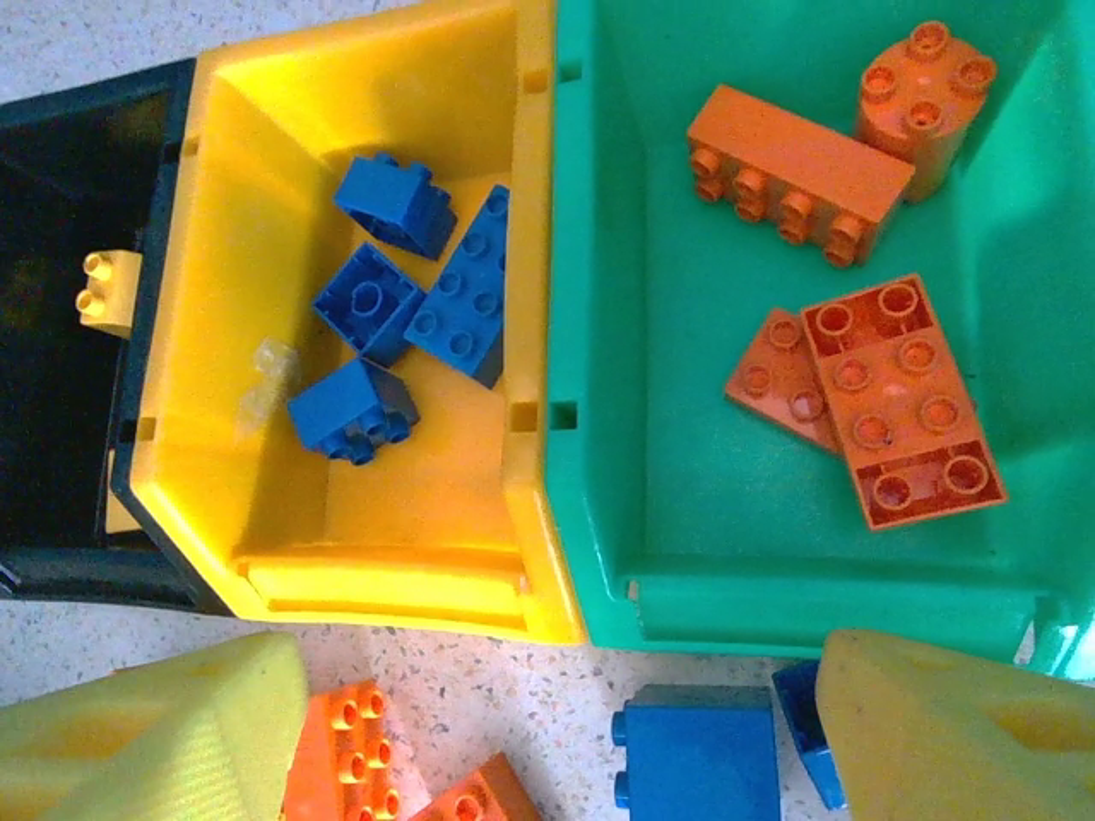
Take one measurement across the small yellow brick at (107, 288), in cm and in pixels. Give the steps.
Real size ≈ 3.4 cm
Edges: (101, 331), (113, 250)
Size in pixels = sqrt((113 - 101)^2 + (331 - 250)^2) = 82 px
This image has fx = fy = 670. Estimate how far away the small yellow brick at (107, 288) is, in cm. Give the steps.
Depth = focal length * real size / size in pixels = 670 * 3.4 / 82 = 27.8 cm
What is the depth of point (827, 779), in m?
0.16
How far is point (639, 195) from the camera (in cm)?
22.0
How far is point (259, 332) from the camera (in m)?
0.22
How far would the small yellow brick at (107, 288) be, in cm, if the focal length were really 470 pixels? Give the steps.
Depth = focal length * real size / size in pixels = 470 * 3.4 / 82 = 19.5 cm
